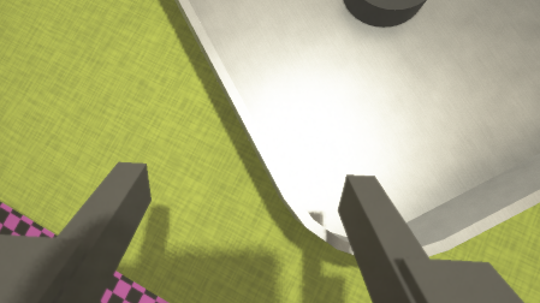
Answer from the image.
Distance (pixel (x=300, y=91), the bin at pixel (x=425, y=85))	0.082 metres
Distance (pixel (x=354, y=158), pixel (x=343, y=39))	0.084 metres
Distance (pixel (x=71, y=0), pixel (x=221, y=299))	0.251 metres
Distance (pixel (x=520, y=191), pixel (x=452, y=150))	0.051 metres
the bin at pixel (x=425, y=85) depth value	0.206 metres
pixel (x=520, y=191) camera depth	0.152 metres
